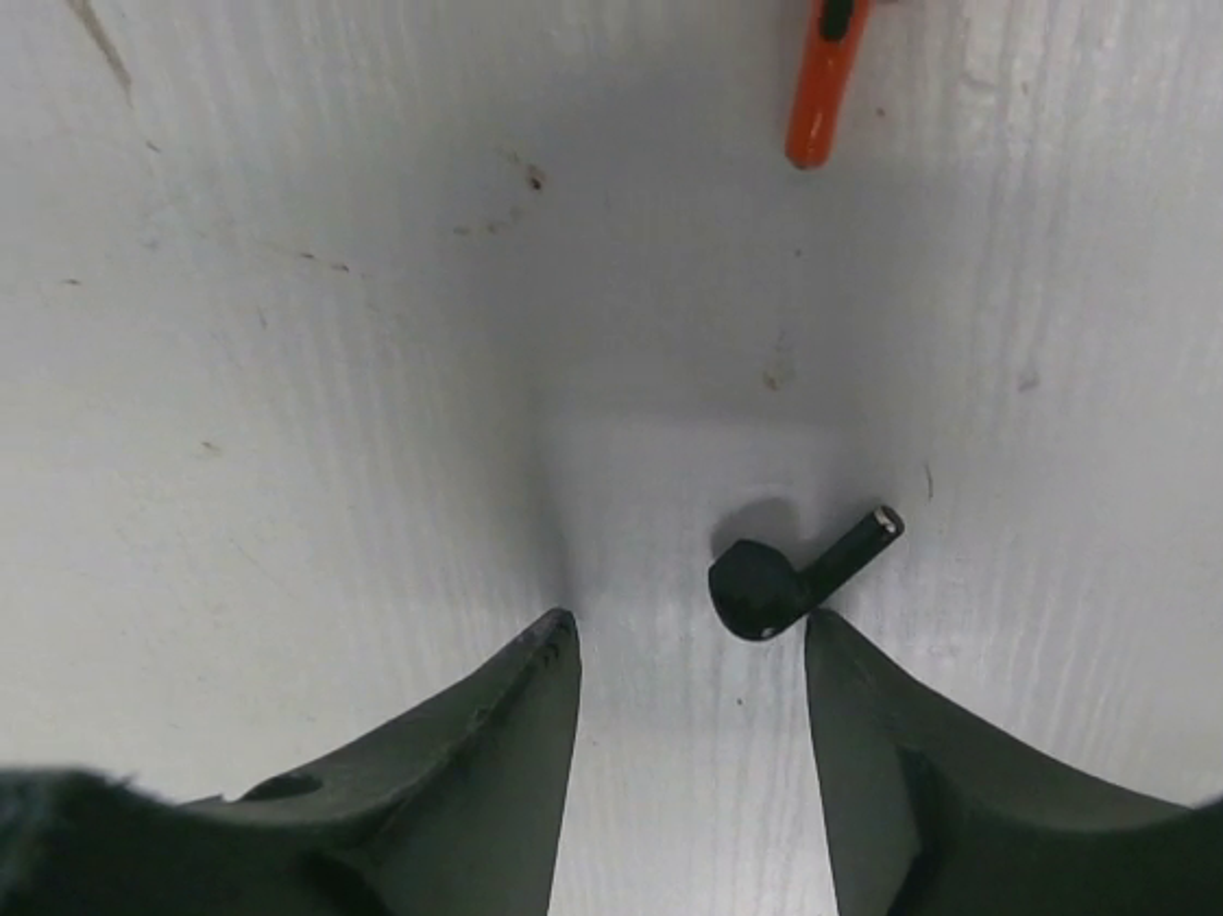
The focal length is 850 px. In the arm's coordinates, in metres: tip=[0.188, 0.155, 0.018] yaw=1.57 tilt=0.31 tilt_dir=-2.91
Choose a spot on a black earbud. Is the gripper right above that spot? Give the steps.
Black earbud: pixel (764, 585)
Going straight down, the gripper lands at: (694, 619)
Error right in the image ≈ 0.012 m
Error up in the image ≈ 0.012 m
Image right, in the arm's axes = (cos(yaw), sin(yaw)) = (cos(1.57), sin(1.57)) = (0.001, 1.000)
Image up, in the arm's axes = (-sin(yaw), cos(yaw)) = (-1.000, 0.001)
Move = error right * image right + error up * image up = 0.012 * (0.001, 1.000) + 0.012 * (-1.000, 0.001) = (-0.012, 0.012) m
Target = tip + move = (0.188, 0.155) + (-0.012, 0.012) = (0.176, 0.167) m
Distance to move = sqrt((-0.012)^2 + 0.012^2) = 0.017 m
Lined up (within 0.02 m)? 0.017 < 0.02, so yes
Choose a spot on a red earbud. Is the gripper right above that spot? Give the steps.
Red earbud: pixel (825, 88)
Going straight down, the gripper lands at: (694, 619)
Error right in the image ≈ 0.017 m
Error up in the image ≈ 0.086 m
Image right, in the arm's axes = (cos(yaw), sin(yaw)) = (cos(1.57), sin(1.57)) = (0.001, 1.000)
Image up, in the arm's axes = (-sin(yaw), cos(yaw)) = (-1.000, 0.001)
Move = error right * image right + error up * image up = 0.017 * (0.001, 1.000) + 0.086 * (-1.000, 0.001) = (-0.086, 0.017) m
Target = tip + move = (0.188, 0.155) + (-0.086, 0.017) = (0.102, 0.172) m
Distance to move = sqrt((-0.086)^2 + 0.017^2) = 0.088 m
Lined up (within 0.02 m)? 0.088 >= 0.02, so no
